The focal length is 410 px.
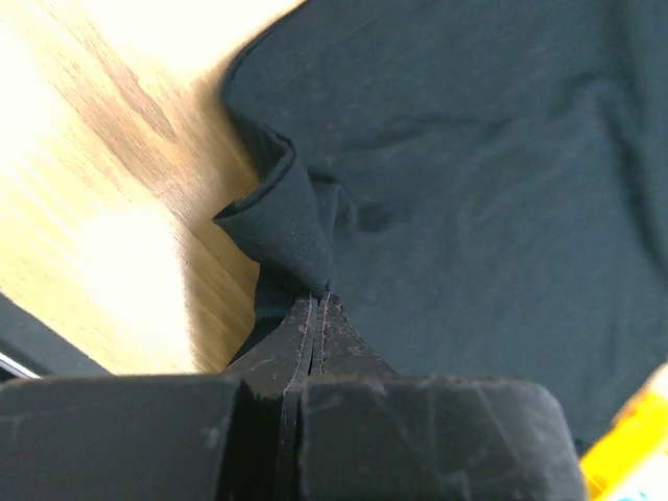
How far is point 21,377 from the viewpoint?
204 millimetres

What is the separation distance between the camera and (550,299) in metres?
0.38

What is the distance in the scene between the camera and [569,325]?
0.42m

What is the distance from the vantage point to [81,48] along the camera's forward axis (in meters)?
0.15

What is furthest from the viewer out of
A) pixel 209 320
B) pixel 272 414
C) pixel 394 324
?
pixel 394 324

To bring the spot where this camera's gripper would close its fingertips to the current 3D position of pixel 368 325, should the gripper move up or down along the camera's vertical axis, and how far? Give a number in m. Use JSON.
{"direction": "down", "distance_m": 0.032}

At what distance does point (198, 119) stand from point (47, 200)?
72mm

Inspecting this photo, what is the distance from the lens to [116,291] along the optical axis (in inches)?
7.88

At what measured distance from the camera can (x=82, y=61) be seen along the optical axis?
154 mm

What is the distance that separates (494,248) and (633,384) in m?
0.45

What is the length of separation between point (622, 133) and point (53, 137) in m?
0.37

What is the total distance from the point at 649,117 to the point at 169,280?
0.37 m

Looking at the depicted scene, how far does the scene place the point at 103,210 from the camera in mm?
181

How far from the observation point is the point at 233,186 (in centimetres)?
20.1

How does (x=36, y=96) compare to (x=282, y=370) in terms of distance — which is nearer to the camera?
(x=282, y=370)

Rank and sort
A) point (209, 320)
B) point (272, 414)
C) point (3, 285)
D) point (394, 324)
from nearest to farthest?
point (272, 414), point (3, 285), point (209, 320), point (394, 324)

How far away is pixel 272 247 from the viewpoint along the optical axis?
16.0cm

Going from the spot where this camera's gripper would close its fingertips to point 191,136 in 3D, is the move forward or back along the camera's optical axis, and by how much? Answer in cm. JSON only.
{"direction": "forward", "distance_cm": 3.3}

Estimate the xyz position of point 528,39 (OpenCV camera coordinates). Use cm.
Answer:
(11.3, -12.8, 23.7)

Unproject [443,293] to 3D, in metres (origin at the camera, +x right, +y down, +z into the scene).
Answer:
(0.080, 0.028, 0.307)

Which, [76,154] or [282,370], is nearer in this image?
[282,370]

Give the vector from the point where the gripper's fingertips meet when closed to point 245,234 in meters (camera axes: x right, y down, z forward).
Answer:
(-0.030, -0.025, 0.010)

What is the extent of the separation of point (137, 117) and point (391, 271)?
0.566ft

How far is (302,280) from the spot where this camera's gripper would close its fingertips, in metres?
0.01

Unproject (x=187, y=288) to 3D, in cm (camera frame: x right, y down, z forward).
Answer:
(-7.9, 1.7, 21.6)

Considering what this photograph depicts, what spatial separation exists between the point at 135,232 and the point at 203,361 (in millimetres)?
90
